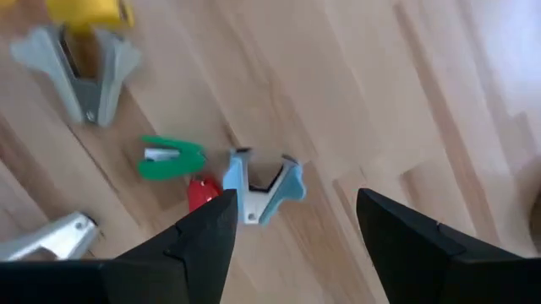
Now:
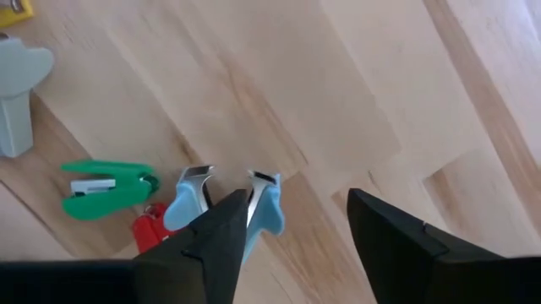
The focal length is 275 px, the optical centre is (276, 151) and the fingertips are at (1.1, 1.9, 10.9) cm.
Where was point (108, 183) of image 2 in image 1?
[174, 154]
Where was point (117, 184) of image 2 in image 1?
[181, 155]
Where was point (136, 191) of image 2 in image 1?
[194, 161]
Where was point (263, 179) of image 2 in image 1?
[289, 161]
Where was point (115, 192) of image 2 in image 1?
[178, 161]
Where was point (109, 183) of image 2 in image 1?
[175, 154]
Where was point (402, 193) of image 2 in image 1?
[383, 186]
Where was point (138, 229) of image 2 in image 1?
[190, 191]
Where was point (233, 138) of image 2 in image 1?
[266, 130]
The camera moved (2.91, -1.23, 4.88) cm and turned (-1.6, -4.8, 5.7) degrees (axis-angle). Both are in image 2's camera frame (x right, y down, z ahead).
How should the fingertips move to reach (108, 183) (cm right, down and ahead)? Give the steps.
Same point in image 1: (174, 154)
Lens distortion: small
Corrected for the turn = (174, 154) rotated by (1.6, 4.8, -5.7) degrees = (200, 155)
Parallax in x = 200 − 108 = 92 px
Pixels from centre = 200 − 276 = -76 px
Depth = (focal length × move right − pixels from centre × move ahead) ÷ parallax = (275 × 2.91 − (-76) × 4.88) ÷ 92 = (800.25 − (-370.88)) ÷ 92 = 1171.13 ÷ 92 = 12.7 cm
Right of the camera = (x − centre x) × depth ÷ focal length = (108 − 276) × 12.7 ÷ 275 = -7.8 cm
Down from the camera = (y − centre y) × depth ÷ focal length = (183 − 151) × 12.7 ÷ 275 = 1.5 cm
From the fingertips = (right, down, depth) − fingertips = (-7.8, 1.5, 12.7) − (1.1, 1.9, 10.9) = (-8.9, -0.4, 1.8) cm
Would closing now pinch that exact spot? no
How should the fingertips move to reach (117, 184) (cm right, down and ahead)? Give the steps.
Same point in image 1: (181, 155)
Lens distortion: small
Corrected for the turn = (181, 155) rotated by (1.6, 4.8, -5.7) degrees = (207, 155)
Parallax in x = 207 − 117 = 90 px
Pixels from centre = 207 − 276 = -69 px
Depth = (focal length × move right − pixels from centre × move ahead) ÷ parallax = (275 × 2.91 − (-69) × 4.88) ÷ 90 = (800.25 − (-336.72)) ÷ 90 = 1136.97 ÷ 90 = 12.6 cm
Right of the camera = (x − centre x) × depth ÷ focal length = (117 − 276) × 12.6 ÷ 275 = -7.3 cm
Down from the camera = (y − centre y) × depth ÷ focal length = (184 − 151) × 12.6 ÷ 275 = 1.5 cm
From the fingertips = (right, down, depth) − fingertips = (-7.3, 1.5, 12.6) − (1.1, 1.9, 10.9) = (-8.4, -0.4, 1.7) cm
Would closing now pinch that exact spot? no
